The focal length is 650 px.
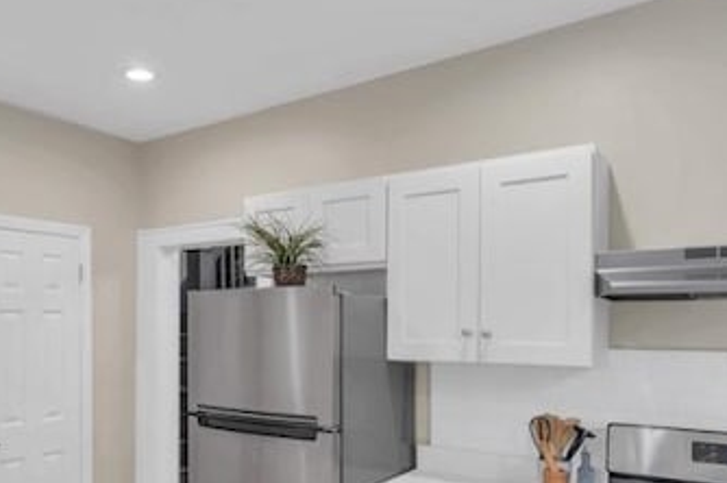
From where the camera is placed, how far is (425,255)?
266 centimetres

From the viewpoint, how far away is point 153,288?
389 centimetres

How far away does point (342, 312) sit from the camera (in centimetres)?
245

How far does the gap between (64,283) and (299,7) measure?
6.66 ft

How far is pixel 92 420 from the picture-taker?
3.53 meters

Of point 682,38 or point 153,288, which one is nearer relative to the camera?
point 682,38

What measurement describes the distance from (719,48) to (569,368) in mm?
1216

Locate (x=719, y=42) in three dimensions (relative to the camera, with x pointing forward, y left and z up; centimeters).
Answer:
(258, -118, 66)

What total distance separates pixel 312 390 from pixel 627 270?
44.5 inches

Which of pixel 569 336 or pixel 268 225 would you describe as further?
pixel 268 225

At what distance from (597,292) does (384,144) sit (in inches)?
49.2

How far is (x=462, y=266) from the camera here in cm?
259

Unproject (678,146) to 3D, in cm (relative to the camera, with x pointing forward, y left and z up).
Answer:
(260, -109, 31)

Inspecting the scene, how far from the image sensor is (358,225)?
2.93 m

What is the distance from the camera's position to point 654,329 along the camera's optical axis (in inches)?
100

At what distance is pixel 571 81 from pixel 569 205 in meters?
0.62

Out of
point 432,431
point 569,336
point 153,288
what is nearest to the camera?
point 569,336

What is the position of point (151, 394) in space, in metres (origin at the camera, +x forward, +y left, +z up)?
(3.81, 1.33, -0.96)

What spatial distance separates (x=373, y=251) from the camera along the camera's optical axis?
2.87m

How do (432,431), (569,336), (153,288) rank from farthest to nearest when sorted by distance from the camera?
(153,288) → (432,431) → (569,336)

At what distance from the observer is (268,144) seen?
3555 millimetres

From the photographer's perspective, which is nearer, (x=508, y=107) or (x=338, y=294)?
(x=338, y=294)

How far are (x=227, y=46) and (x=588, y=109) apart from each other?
1464 millimetres
